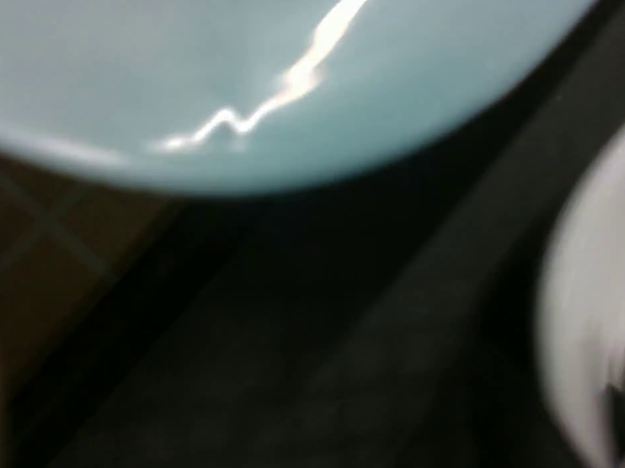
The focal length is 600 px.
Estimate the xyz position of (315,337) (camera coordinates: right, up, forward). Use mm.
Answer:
(1, -21, 119)

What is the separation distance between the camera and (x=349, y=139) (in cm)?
11.8

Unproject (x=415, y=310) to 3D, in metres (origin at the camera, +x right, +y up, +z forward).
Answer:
(0.021, -0.016, 0.123)

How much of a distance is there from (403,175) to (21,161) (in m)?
0.074

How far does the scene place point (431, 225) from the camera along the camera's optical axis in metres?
0.125

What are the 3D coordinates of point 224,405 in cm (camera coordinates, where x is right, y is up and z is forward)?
(-1.7, -3.3, 11.6)

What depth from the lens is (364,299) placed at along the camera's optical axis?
0.121 metres

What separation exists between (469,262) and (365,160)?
0.031m

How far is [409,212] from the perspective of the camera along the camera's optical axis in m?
0.124

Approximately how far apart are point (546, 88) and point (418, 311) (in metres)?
0.058

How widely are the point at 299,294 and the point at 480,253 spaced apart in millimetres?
40

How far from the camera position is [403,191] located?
12.5 cm

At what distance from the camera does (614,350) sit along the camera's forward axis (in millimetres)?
113

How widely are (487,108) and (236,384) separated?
0.078 metres

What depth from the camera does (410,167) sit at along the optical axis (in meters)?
0.126

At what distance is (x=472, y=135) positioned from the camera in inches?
5.08

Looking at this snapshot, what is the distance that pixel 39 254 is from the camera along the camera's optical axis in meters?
0.117

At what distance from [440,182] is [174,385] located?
67 millimetres
